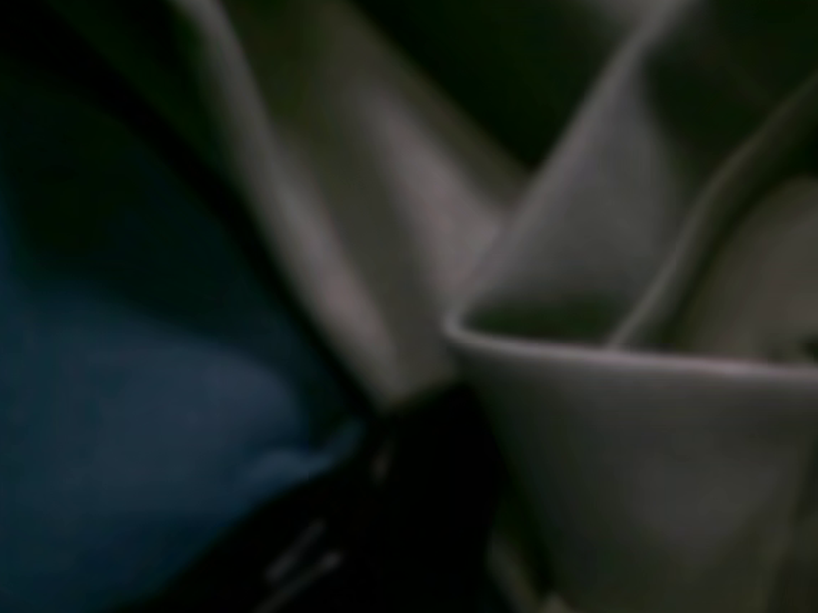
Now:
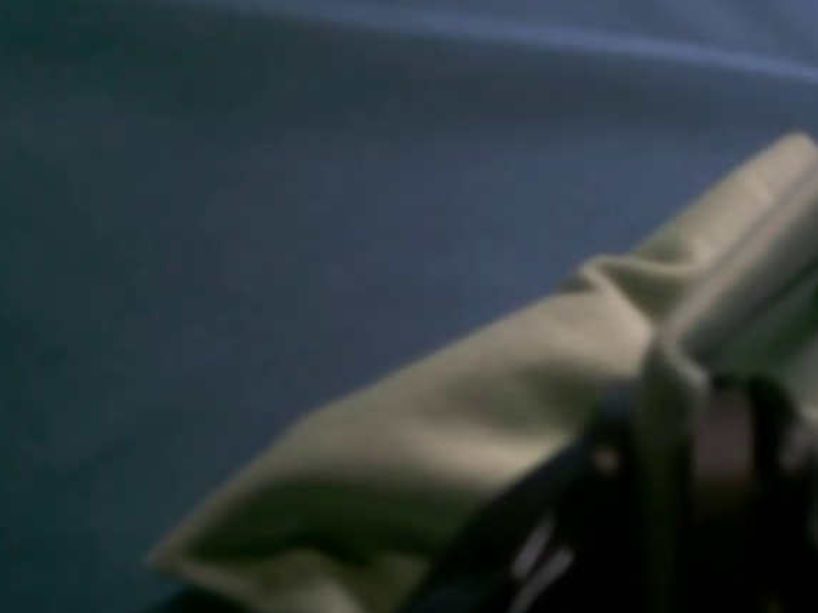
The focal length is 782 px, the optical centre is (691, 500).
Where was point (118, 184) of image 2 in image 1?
out of view
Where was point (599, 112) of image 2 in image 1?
out of view
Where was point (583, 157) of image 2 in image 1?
out of view
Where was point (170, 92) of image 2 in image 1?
out of view
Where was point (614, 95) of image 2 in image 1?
out of view
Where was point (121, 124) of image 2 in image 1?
out of view
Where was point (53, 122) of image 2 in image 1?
out of view
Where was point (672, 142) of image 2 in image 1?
out of view
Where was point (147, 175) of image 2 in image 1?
out of view
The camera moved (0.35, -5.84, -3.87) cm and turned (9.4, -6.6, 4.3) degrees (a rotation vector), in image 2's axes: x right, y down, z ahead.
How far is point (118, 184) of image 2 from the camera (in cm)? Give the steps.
Same point in image 1: out of view, so can't triangulate
Depth by eye ≈ 15.3 cm
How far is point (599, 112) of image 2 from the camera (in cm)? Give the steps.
Same point in image 1: out of view, so can't triangulate
Depth by eye ≈ 21.1 cm
